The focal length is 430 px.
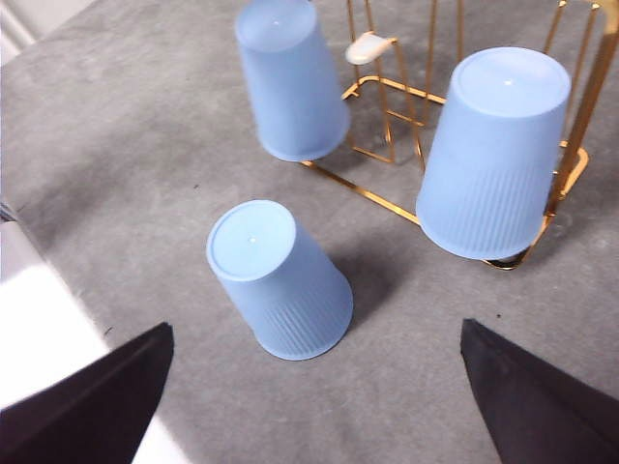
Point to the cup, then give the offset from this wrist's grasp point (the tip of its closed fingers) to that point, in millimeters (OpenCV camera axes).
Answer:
(279, 278), offset (-23, -2, 123)

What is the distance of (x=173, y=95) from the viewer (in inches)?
20.94

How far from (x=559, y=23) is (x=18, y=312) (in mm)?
593

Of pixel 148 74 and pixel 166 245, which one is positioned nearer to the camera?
pixel 166 245

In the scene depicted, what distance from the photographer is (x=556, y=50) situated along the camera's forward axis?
41.7 centimetres

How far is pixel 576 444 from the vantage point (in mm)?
76

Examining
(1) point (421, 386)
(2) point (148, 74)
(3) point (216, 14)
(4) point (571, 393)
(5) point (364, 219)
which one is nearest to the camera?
(4) point (571, 393)

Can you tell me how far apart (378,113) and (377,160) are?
0.06 metres

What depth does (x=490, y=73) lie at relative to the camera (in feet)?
0.72

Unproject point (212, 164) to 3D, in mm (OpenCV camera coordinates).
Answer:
(-109, -68, 452)

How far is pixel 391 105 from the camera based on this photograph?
1.422 ft

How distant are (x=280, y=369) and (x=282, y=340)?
3.5 cm

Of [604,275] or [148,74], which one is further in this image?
[148,74]

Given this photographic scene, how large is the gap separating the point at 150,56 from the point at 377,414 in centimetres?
53.8

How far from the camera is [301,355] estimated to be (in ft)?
1.03

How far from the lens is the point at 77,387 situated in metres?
0.09

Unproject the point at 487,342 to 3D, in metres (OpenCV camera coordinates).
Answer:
(0.041, 0.027, 0.105)

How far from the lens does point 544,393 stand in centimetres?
8.4
